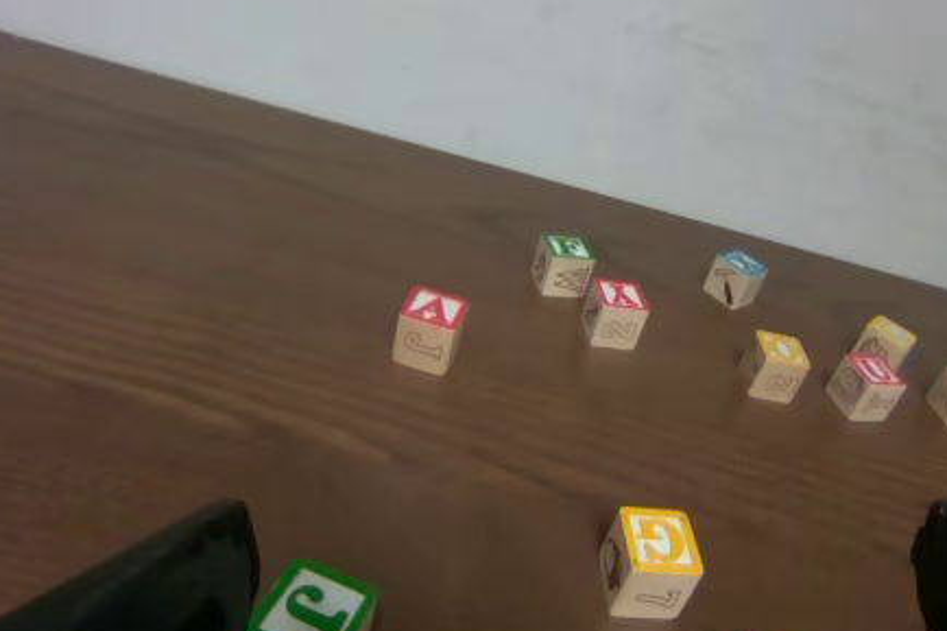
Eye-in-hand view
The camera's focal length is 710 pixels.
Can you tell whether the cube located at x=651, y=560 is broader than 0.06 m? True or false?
False.
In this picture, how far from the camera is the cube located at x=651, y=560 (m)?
Looks like 0.272 m.
